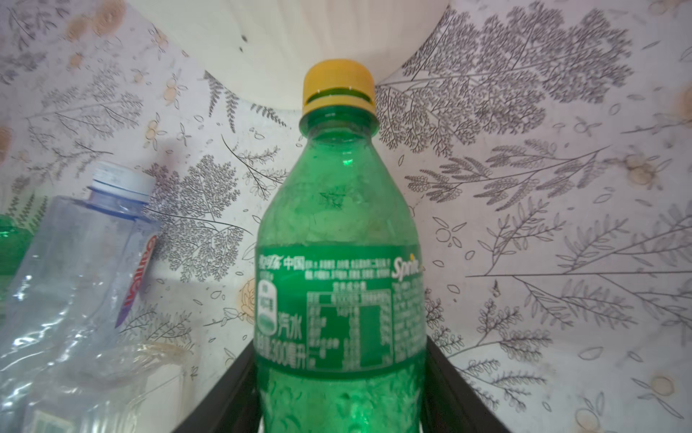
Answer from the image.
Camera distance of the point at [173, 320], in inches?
6.9 inches
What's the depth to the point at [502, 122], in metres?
0.150 metres
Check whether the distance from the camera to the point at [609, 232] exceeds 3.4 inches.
Yep
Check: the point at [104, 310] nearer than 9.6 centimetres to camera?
Nope
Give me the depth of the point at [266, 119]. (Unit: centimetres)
18.6 centimetres
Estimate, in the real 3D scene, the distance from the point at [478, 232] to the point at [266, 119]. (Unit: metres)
0.165 metres
